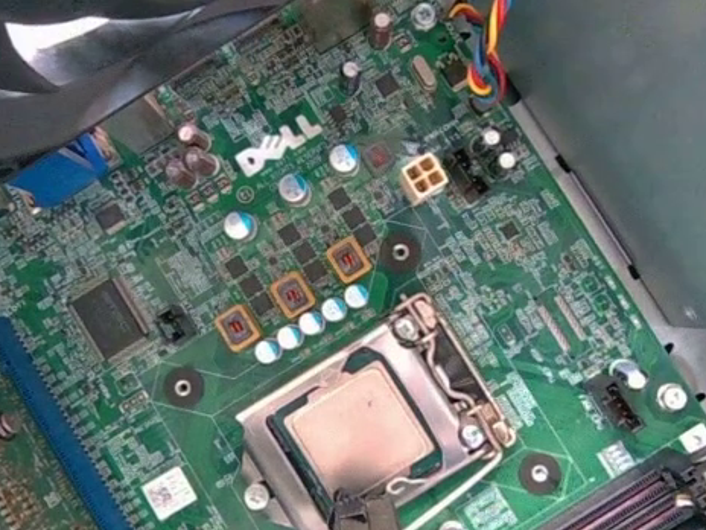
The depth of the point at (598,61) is 0.15m.
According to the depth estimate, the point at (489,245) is 0.18m from the camera.
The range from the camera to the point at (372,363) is 0.17m.
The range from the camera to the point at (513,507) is 0.18m.
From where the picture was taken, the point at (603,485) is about 0.18m away.
